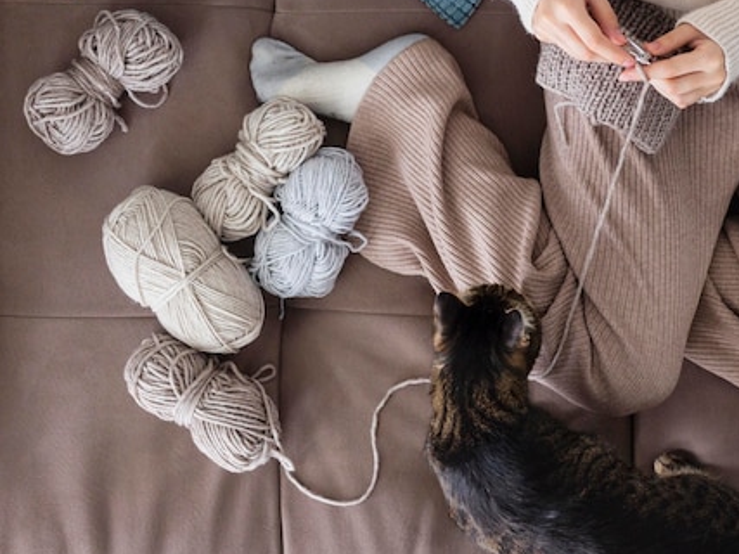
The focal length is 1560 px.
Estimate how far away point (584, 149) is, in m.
1.63
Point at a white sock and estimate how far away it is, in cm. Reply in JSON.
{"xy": [321, 77], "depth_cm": 167.2}
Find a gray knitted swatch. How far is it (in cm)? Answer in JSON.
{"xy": [606, 82], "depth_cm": 158.2}
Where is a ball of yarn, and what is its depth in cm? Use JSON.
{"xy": [182, 270], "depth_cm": 156.5}
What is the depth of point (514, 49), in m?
1.74
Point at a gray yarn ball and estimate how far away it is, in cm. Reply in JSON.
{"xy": [312, 227], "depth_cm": 159.0}
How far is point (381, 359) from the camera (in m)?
1.66
